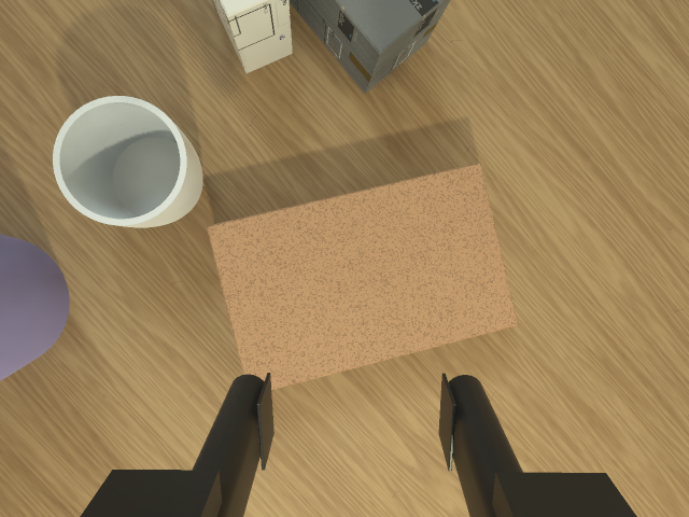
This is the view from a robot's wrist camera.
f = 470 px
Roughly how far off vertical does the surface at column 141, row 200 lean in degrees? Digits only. 90
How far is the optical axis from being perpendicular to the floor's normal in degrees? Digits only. 85
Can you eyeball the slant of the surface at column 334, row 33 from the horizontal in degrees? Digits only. 90
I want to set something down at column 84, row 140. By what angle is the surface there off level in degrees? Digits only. 89
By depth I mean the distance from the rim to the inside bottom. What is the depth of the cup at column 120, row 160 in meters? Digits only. 0.049
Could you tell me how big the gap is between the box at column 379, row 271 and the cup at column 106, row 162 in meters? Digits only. 0.014
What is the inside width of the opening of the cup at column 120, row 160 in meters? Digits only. 0.052
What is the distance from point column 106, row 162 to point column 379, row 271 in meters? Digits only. 0.157
